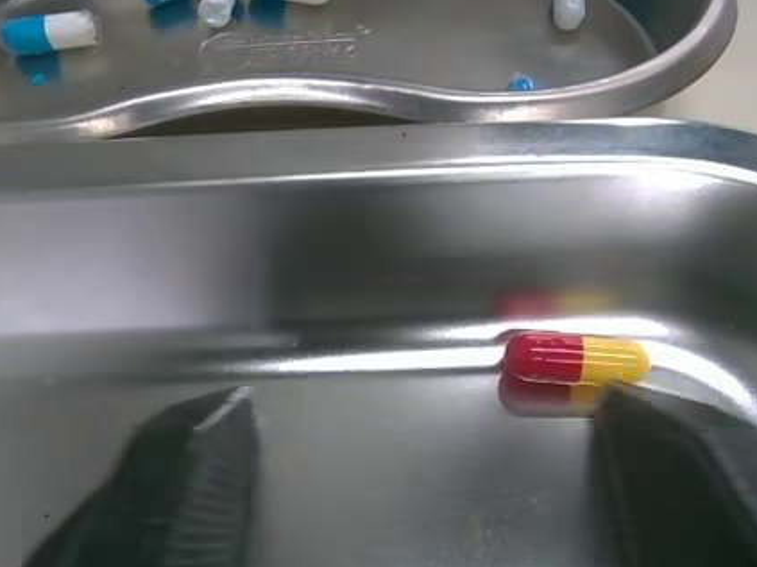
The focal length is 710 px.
Q: Suppose the planner flips the frame vertically. Which side, left or right, holds the red-yellow capsule at column 537, row 356?
A: left
B: right
A: B: right
Q: After a quarter turn to the left, which edge would the red-yellow capsule at column 537, row 356 be closer to, the bottom or top?
A: bottom
B: top
A: B: top
